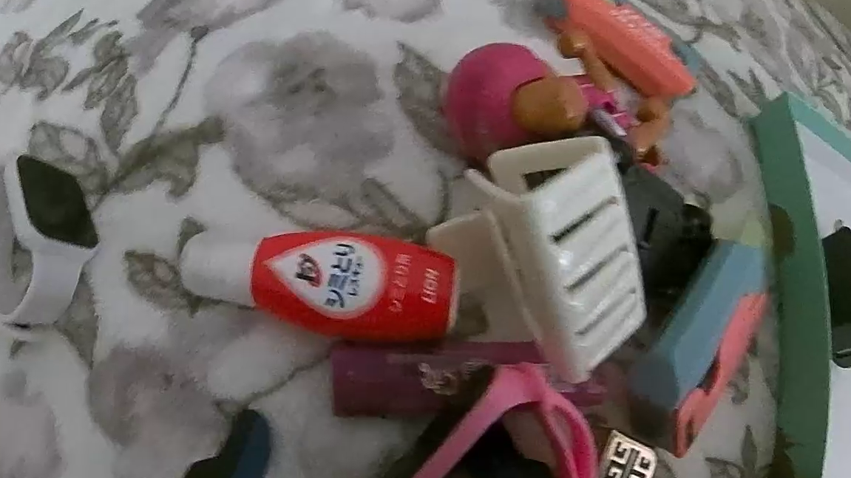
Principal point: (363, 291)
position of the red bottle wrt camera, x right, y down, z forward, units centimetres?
(-0.5, -0.5, 11.1)

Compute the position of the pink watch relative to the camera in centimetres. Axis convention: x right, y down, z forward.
(2.9, 1.9, 9.7)

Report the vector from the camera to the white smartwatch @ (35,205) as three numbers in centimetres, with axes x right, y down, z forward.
(-9.8, -3.0, 10.7)

